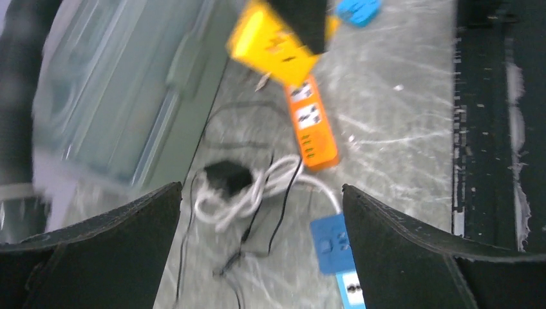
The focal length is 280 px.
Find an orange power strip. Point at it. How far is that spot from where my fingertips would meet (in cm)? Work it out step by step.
Where the fingertips would meet: at (260, 188), depth ≈ 14.9 cm
Orange power strip: at (308, 112), depth ≈ 42.9 cm
Forward = object depth − fingertip depth = 42.9 − 14.9 = 28.0 cm
Right of the fingertips ≈ 6.1 cm
Down from the fingertips ≈ -8.4 cm
Distance = √(forward² + right² + down²) = √(28.0² + 6.1² + (-8.4)²) = 29.9 cm
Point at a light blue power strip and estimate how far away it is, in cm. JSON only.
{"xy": [349, 290], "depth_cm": 33.0}
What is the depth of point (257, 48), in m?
0.201
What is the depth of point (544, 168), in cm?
32.4
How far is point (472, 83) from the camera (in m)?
0.388
